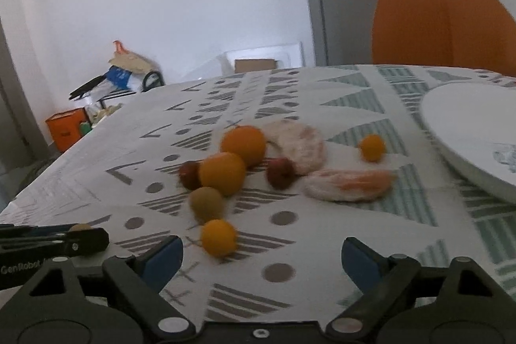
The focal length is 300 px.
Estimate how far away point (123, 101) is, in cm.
180.9
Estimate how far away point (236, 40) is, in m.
1.657
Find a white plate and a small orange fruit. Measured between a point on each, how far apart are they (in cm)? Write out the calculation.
White plate: pixel (504, 139), depth ≈ 23.0 cm
Small orange fruit: pixel (244, 141), depth ≈ 25.9 cm
Gap across the image ≈ 26.8 cm
Depth gap = 25.9 - 23.0 = 2.9 cm
Straight-line distance = sqrt(gap across the image^2 + depth gap^2) = sqrt(26.8^2 + 2.9^2) = 27.0 cm
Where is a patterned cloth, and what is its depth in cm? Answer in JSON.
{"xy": [115, 181], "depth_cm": 29.0}
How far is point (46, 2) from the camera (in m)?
1.621
